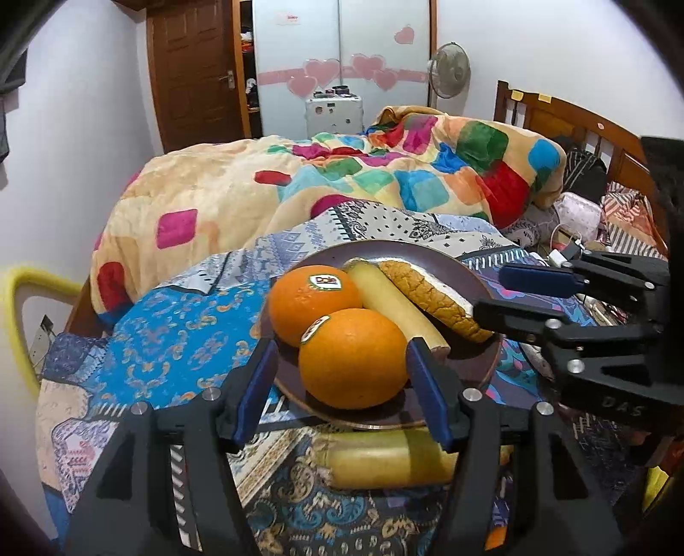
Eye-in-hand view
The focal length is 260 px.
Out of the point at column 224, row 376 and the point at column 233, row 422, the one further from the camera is the point at column 224, row 376.
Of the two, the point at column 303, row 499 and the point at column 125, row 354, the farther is the point at column 125, row 354.
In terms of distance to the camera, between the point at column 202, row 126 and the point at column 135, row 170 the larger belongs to the point at column 202, row 126.
